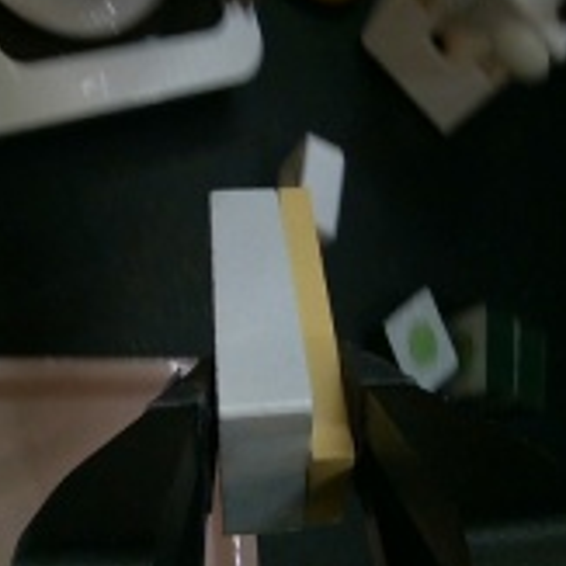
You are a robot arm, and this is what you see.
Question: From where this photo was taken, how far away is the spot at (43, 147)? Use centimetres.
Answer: From where the picture was taken, the spot at (43, 147) is about 26.0 cm away.

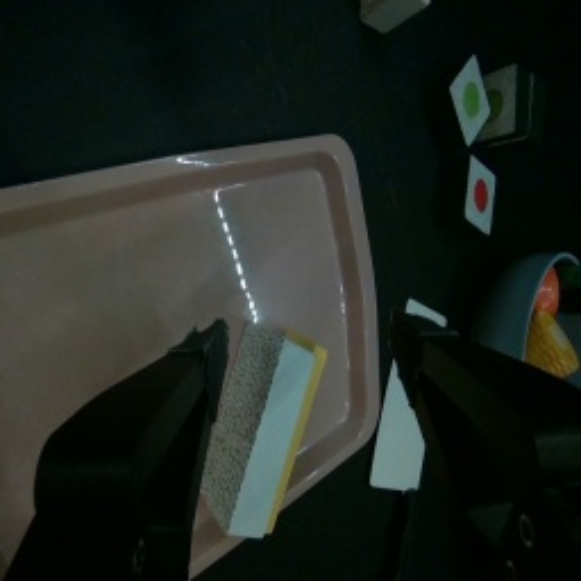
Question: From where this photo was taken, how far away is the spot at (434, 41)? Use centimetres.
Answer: From where the picture was taken, the spot at (434, 41) is about 27.3 cm away.

